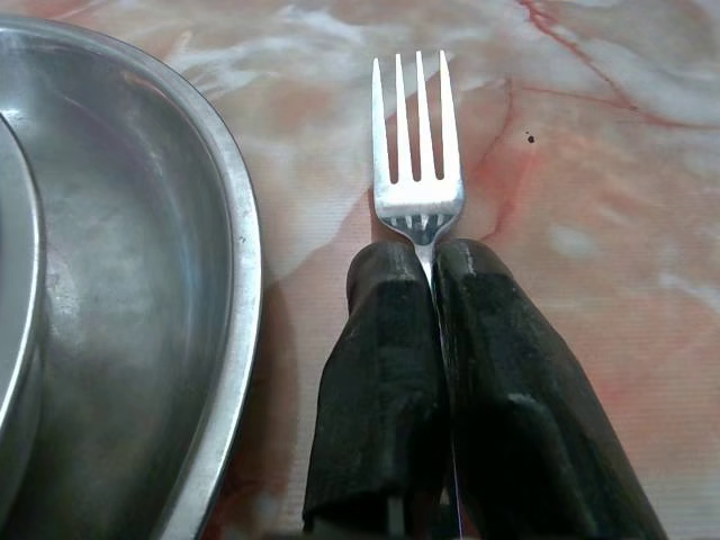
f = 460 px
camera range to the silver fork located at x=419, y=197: 13.1 centimetres
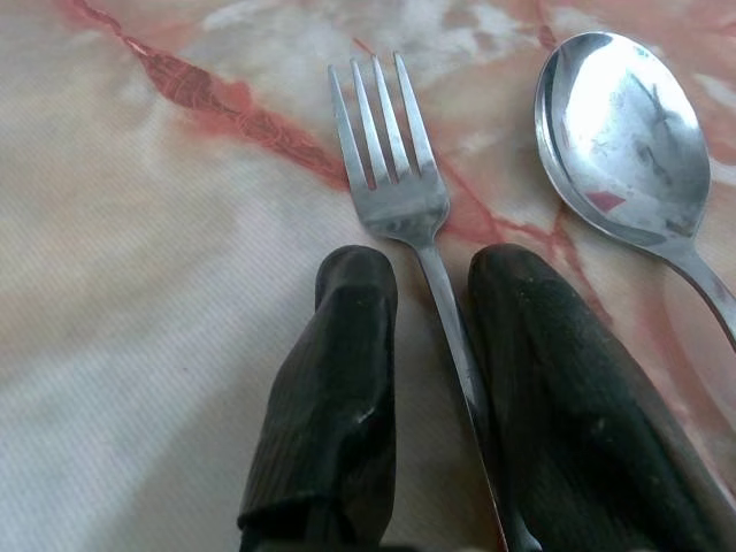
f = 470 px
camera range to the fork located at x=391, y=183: 12.4 centimetres
